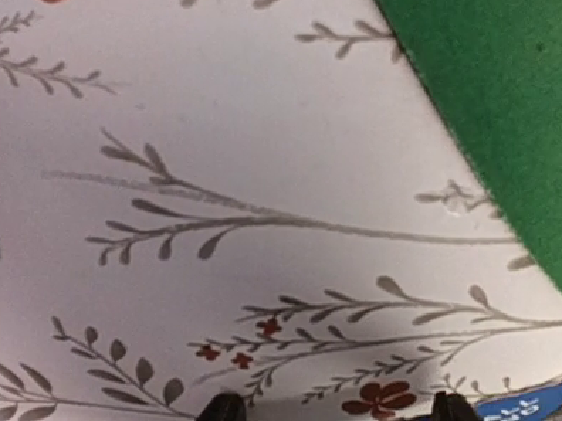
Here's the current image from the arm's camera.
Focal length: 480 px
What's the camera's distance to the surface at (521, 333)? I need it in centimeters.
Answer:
roughly 9.3 centimeters
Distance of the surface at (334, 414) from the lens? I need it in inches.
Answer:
roughly 4.0 inches
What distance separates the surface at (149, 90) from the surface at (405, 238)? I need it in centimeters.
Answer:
roughly 4.8 centimeters
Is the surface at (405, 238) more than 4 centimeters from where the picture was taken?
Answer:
yes
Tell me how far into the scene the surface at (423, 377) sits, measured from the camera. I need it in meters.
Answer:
roughly 0.097 meters
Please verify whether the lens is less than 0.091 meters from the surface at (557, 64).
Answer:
yes
